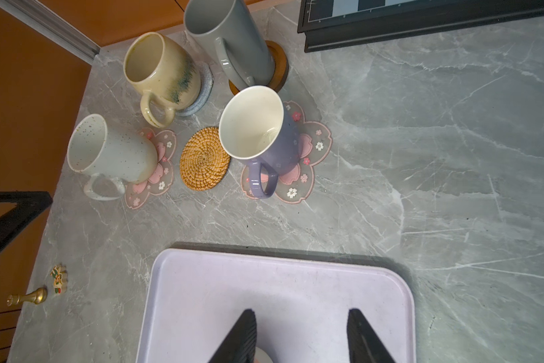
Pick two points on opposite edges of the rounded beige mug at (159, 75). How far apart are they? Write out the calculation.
Actual size: about 9.7 cm
Edges: (140, 93), (186, 51)
Size in pixels = sqrt((186 - 140)^2 + (93 - 51)^2) = 62 px
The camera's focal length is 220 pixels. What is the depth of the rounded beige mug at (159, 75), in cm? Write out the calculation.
Depth = focal length * actual size / size in pixels = 220 * 9.7 / 62 = 34.4 cm
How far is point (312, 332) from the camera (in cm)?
27.5
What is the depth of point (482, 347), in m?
0.224
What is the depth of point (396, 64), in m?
0.313
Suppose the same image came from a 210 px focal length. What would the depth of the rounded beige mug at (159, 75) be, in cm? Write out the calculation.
Depth = focal length * actual size / size in pixels = 210 * 9.7 / 62 = 32.9 cm
